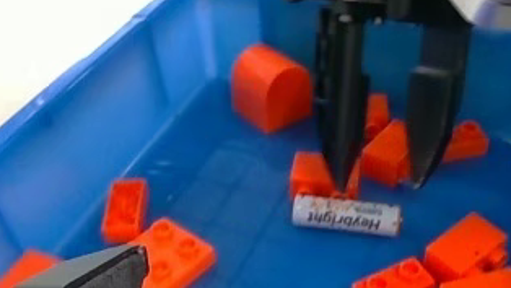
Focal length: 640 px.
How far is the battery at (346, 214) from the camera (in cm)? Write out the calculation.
Actual span ≈ 4.6 cm
Endpoints: (294, 209), (400, 221)
Apparent span = √((400 - 294)² + (221 - 209)²) = 107 px
Depth = focal length × actual span / apparent span = 640 × 4.6 / 107 = 27.5 cm
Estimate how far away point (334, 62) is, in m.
0.250
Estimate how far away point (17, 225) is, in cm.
24.9
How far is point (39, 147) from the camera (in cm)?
25.2
